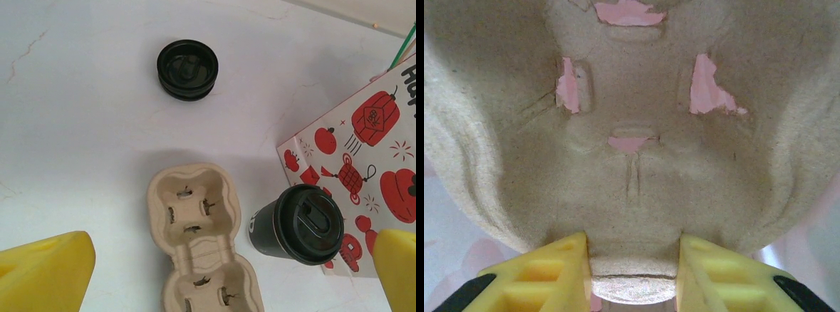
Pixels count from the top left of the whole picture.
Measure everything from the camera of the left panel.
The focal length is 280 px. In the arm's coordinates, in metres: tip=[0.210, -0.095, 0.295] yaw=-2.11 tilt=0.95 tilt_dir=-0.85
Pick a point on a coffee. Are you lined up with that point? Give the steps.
Coffee: pixel (299, 223)
Going straight down, the gripper lands at: (140, 265)
Error right in the image ≈ 0.145 m
Error up in the image ≈ 0.039 m
Image right, in the arm's axes = (cos(yaw), sin(yaw)) = (cos(-2.11), sin(-2.11)) = (-0.513, -0.858)
Image up, in the arm's axes = (-sin(yaw), cos(yaw)) = (0.858, -0.513)
Move = error right × image right + error up × image up = 0.145 × (-0.513, -0.858) + 0.039 × (0.858, -0.513) = (-0.041, -0.144) m
New position = tip + move = (0.210, -0.095) + (-0.041, -0.144) = (0.169, -0.239) m
Length of the move = √((-0.041)² + (-0.144)²) = 0.150 m
Lined up (within 0.02 m)? 0.150 ≥ 0.02, so no
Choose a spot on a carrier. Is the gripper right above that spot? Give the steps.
Carrier: pixel (195, 226)
Going straight down, the gripper lands at: (140, 265)
Error right in the image ≈ 0.062 m
Error up in the image ≈ 0.045 m
Image right, in the arm's axes = (cos(yaw), sin(yaw)) = (cos(-2.11), sin(-2.11)) = (-0.513, -0.858)
Image up, in the arm's axes = (-sin(yaw), cos(yaw)) = (0.858, -0.513)
Move = error right × image right + error up × image up = 0.062 × (-0.513, -0.858) + 0.045 × (0.858, -0.513) = (0.007, -0.076) m
New position = tip + move = (0.210, -0.095) + (0.007, -0.076) = (0.217, -0.171) m
Length of the move = √(0.007² + (-0.076)²) = 0.076 m
Lined up (within 0.02 m)? 0.076 ≥ 0.02, so no
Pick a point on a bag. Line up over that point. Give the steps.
Bag: pixel (377, 149)
Going straight down, the gripper lands at: (140, 265)
Error right in the image ≈ 0.211 m
Error up in the image ≈ 0.109 m
Image right, in the arm's axes = (cos(yaw), sin(yaw)) = (cos(-2.11), sin(-2.11)) = (-0.513, -0.858)
Image up, in the arm's axes = (-sin(yaw), cos(yaw)) = (0.858, -0.513)
Move = error right × image right + error up × image up = 0.211 × (-0.513, -0.858) + 0.109 × (0.858, -0.513) = (-0.015, -0.237) m
New position = tip + move = (0.210, -0.095) + (-0.015, -0.237) = (0.195, -0.332) m
Length of the move = √((-0.015)² + (-0.237)²) = 0.237 m
Lined up before moving (within 0.02 m)? 0.237 ≥ 0.02, so no
